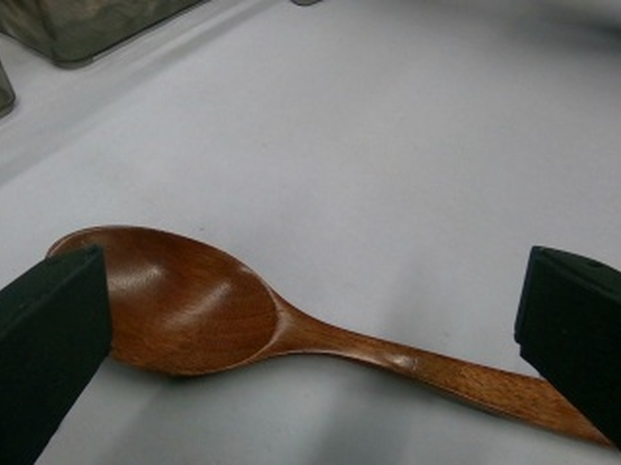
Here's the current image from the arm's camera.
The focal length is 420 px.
Question: camera to the wooden spoon near (253, 322) distance pls
Answer in metres.
Answer: 0.12 metres

Question: camera to the point at (583, 390) distance pls
Answer in metres.
Answer: 0.08 metres

Question: camera to the point at (507, 183) distance pls
Answer in metres.
Answer: 0.19 metres

Question: camera to the point at (476, 190) distance pls
Answer in metres.
Answer: 0.19 metres

Question: camera to the point at (121, 109) distance pls
Answer in metres.
Answer: 0.18 metres

Question: camera to the point at (255, 299) distance pls
Answer in metres.
Answer: 0.12 metres

